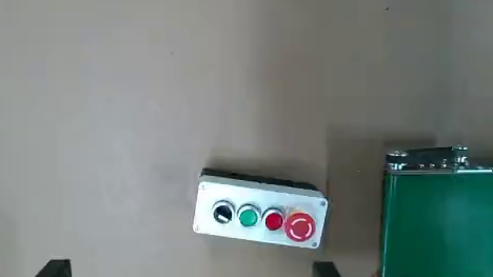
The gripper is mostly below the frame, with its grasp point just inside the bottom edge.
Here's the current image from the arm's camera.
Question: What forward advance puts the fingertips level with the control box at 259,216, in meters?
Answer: The control box at 259,216: 0.364 meters.

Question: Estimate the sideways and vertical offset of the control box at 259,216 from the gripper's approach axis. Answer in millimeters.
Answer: It's 58 millimeters right and 101 millimeters down.

